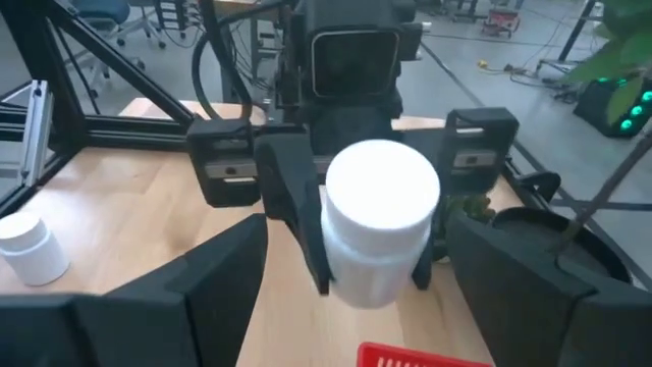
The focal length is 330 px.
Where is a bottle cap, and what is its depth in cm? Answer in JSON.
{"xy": [383, 189], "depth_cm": 10.2}
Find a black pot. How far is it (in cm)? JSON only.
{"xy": [537, 225], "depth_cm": 35.2}
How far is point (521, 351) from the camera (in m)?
0.073
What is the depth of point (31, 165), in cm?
45.6
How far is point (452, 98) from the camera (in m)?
3.070
